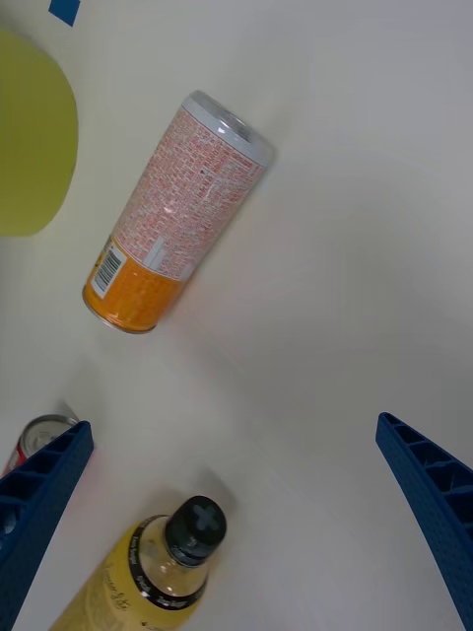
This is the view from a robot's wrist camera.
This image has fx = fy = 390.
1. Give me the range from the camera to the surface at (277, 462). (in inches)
approx. 9.0 in
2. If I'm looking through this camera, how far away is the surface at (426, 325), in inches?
approx. 7.2 in
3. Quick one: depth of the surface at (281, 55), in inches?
approx. 8.4 in
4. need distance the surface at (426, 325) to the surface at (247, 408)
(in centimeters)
approx. 11.2 cm
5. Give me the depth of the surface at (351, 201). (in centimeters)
approx. 19.8 cm
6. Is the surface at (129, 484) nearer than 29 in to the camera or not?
yes
